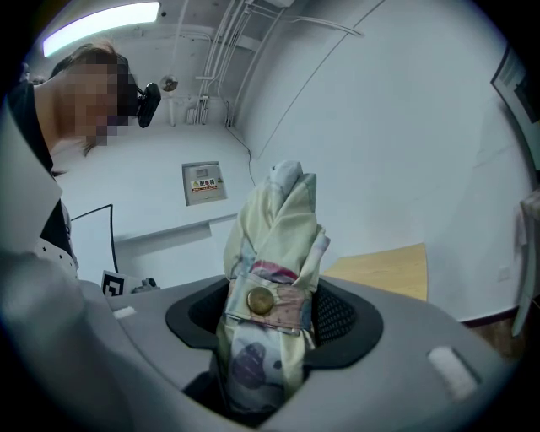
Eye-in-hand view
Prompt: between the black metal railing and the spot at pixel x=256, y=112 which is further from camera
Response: I don't see the black metal railing anywhere in the frame.

Prompt: How much more remote from the camera is the spot at pixel x=238, y=116 than the folded pale yellow-green umbrella located at x=274, y=229?
Response: The range offset of the spot at pixel x=238, y=116 beyond the folded pale yellow-green umbrella located at x=274, y=229 is 1.6 m.

Prompt: Depth reading at the spot at pixel x=277, y=154?
Response: The spot at pixel x=277, y=154 sits 1.3 m from the camera.

